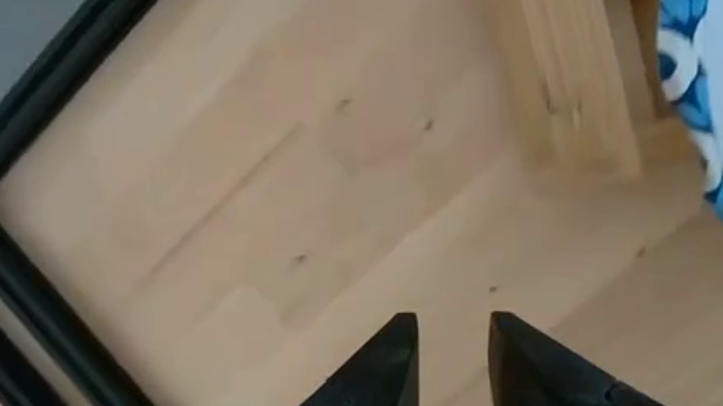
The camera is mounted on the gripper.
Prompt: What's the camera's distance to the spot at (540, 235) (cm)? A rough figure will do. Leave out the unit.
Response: 30

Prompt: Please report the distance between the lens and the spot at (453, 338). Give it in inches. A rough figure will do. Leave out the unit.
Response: 12

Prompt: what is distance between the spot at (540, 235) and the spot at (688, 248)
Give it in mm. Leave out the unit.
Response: 80

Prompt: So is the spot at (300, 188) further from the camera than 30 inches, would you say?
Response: no

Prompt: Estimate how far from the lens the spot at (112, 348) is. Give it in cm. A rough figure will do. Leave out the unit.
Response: 37

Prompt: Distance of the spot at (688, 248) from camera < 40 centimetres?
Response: yes

